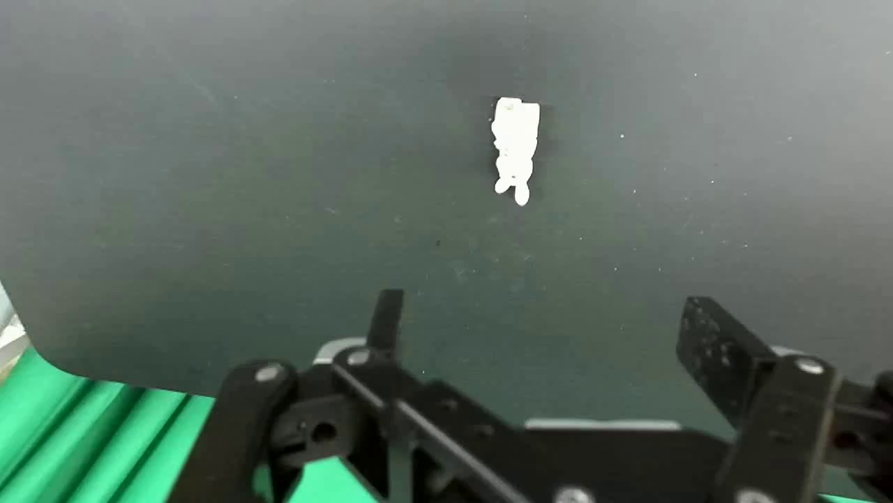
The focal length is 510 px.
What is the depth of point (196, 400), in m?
0.938
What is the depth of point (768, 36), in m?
0.411
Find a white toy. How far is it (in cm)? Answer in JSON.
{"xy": [516, 140], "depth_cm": 45.2}
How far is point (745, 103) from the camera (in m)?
0.442
